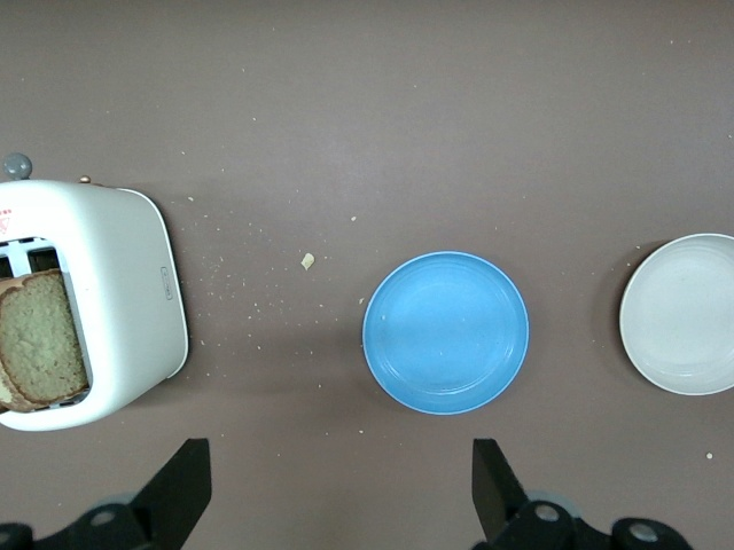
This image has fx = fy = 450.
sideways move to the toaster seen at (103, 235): 0.231m to the left
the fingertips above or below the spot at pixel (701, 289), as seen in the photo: below
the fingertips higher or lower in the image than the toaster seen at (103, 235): lower
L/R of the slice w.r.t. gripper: left
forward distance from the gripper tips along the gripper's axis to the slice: 0.222m
